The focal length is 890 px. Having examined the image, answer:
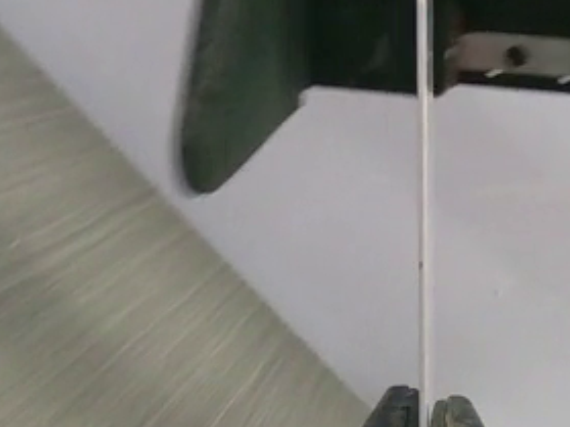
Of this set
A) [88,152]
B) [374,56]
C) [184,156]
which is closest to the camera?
[184,156]

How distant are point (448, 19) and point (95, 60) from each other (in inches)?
20.58

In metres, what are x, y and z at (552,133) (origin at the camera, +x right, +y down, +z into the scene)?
(0.197, -0.059, 0.637)

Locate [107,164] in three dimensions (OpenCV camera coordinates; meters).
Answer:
(-0.124, -0.033, 0.674)

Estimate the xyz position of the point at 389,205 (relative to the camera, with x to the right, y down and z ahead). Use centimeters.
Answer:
(8.2, -0.6, 67.9)

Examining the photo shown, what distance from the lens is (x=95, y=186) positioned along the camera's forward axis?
63.6 centimetres

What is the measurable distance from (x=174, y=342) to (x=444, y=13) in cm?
38.4

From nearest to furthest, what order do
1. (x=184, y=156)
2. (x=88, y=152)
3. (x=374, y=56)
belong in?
(x=184, y=156) → (x=374, y=56) → (x=88, y=152)

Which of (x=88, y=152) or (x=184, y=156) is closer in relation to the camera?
(x=184, y=156)

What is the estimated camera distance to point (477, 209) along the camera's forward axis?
0.665 m

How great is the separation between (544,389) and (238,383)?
0.264 m

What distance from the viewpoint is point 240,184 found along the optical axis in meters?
0.705

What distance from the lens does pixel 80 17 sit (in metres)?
0.709

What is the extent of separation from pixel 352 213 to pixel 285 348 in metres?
0.115

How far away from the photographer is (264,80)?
211 mm

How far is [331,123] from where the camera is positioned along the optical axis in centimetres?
67.5

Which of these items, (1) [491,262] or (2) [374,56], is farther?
(1) [491,262]

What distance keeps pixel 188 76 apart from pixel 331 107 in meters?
0.494

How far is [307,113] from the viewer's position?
0.679 meters

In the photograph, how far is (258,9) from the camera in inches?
7.91

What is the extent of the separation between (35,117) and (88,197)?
0.072 metres

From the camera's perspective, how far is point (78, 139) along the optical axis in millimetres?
671

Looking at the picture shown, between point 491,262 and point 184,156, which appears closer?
point 184,156
